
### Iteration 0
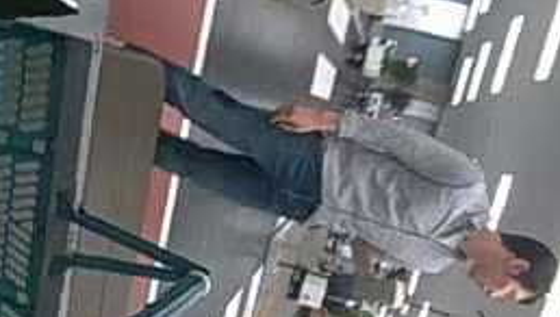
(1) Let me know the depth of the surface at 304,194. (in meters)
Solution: 1.59 m from the camera.
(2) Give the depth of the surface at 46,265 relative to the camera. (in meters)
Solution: That's 0.35 m.
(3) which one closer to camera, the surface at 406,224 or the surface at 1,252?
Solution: The surface at 1,252, I think.

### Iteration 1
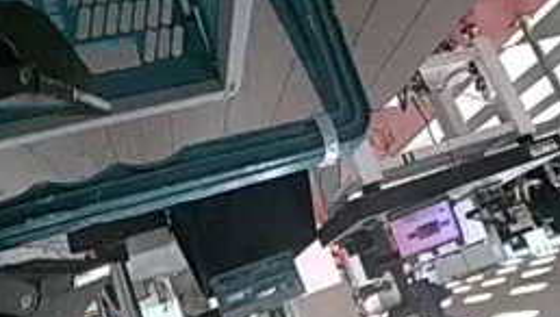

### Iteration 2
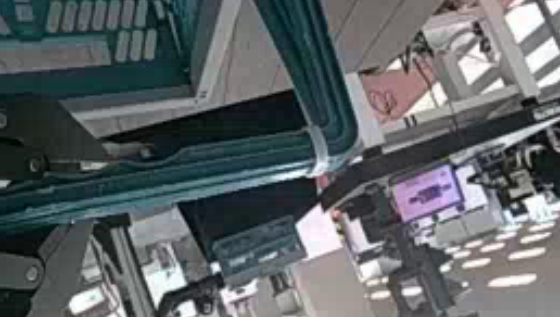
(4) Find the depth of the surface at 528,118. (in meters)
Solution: Close to 2.16 m.
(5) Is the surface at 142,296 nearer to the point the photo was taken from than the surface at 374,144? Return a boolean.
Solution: False
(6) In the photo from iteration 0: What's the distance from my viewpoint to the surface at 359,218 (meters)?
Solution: About 1.56 m.
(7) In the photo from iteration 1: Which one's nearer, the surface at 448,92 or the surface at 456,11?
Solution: The surface at 456,11 is closest.
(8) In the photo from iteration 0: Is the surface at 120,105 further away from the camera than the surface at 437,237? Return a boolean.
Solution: False
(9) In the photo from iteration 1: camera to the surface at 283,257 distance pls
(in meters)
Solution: Around 2.51 m.
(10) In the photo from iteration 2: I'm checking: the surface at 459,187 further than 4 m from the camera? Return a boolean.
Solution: False
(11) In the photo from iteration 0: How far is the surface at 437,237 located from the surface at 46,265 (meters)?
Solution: Around 1.36 m.
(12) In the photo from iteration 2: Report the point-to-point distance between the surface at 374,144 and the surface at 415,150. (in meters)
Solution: Looks like 0.19 m.
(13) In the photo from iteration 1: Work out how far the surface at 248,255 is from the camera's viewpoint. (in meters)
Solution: It's about 2.49 m away.
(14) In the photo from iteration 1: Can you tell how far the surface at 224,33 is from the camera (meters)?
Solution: Roughly 0.29 m from the viewpoint.
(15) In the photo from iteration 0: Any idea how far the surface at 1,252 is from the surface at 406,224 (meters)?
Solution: Around 1.30 m, point to point.
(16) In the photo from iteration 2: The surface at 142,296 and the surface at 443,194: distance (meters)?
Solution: It comes to 1.78 m.
